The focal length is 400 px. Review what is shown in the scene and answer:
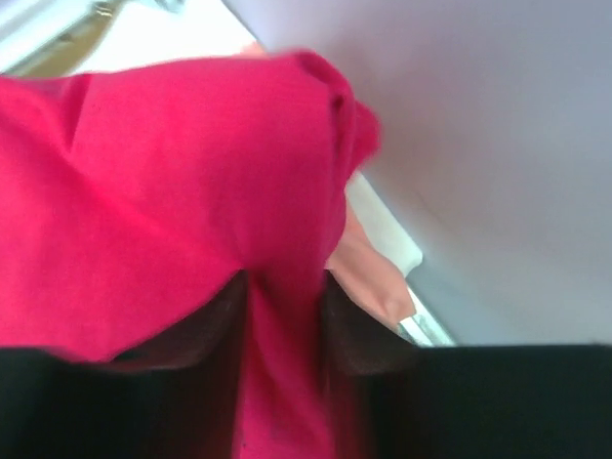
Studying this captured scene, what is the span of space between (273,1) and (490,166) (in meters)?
0.13

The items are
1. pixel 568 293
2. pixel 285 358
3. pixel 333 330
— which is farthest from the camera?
pixel 568 293

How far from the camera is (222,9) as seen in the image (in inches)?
8.88

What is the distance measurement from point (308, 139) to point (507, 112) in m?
0.06

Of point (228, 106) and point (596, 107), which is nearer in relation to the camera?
point (596, 107)

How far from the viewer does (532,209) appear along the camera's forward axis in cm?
14.5

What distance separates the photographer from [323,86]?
0.14m

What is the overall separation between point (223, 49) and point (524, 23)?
170 millimetres

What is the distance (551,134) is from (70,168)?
0.17 metres

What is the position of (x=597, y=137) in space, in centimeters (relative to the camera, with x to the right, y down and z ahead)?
(7.6, -2.4, 10.5)

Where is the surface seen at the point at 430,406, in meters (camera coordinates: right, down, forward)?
(0.010, 0.014, 0.031)

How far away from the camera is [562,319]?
7.09 inches

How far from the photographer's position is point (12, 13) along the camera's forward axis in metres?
0.25

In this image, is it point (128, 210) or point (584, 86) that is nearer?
point (584, 86)

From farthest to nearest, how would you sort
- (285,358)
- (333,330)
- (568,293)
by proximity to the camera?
(568,293) > (285,358) > (333,330)

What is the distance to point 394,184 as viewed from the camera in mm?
223

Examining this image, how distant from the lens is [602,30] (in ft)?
0.28

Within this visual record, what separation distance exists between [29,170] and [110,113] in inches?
1.61

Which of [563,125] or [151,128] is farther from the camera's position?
[151,128]

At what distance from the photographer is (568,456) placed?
2.9 centimetres

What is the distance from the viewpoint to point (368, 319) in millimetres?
99

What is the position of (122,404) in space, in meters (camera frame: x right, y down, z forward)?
(-0.022, 0.021, 0.047)

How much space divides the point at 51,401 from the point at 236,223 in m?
0.11
